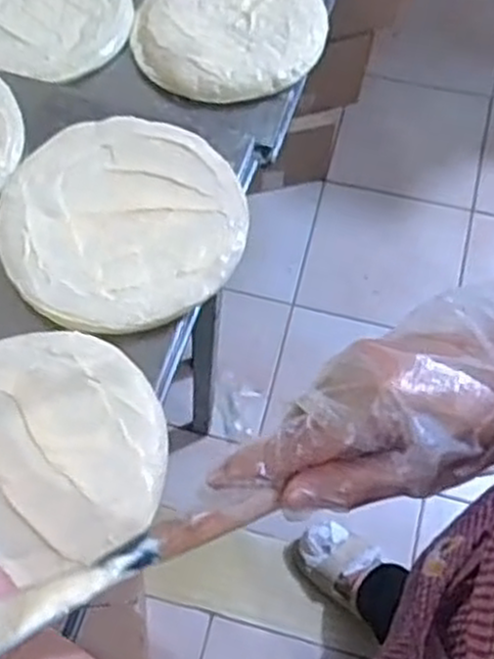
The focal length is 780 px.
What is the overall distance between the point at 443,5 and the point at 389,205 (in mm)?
621

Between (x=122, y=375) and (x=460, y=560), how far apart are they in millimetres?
265

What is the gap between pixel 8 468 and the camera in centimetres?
54.0

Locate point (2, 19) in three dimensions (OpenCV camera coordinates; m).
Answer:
(-0.267, -0.335, 0.848)

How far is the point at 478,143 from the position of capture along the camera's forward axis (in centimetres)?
176.6

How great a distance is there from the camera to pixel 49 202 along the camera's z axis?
65.0 cm

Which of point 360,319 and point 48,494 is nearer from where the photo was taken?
point 48,494

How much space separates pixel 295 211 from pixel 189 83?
842mm

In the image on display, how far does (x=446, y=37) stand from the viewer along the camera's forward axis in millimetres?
1927

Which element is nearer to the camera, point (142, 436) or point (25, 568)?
point (25, 568)

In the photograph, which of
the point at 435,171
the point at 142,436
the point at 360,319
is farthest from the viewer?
the point at 435,171

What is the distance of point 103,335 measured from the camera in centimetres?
60.2

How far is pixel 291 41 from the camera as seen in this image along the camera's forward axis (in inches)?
32.92

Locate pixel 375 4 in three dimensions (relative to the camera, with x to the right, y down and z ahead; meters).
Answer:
(0.291, -0.750, 1.914)

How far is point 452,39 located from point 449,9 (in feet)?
0.33

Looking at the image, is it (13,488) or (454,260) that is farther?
(454,260)

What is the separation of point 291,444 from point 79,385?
11.28 inches

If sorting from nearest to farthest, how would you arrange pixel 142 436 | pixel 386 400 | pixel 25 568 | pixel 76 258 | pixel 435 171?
pixel 386 400, pixel 25 568, pixel 142 436, pixel 76 258, pixel 435 171

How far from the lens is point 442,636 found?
0.48 meters

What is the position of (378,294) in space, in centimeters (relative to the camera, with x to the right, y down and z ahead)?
(25.6, -6.6, 158.6)

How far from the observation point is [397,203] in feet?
5.51

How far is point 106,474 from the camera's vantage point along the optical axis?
53.8 centimetres

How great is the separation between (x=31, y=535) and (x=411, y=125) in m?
1.48
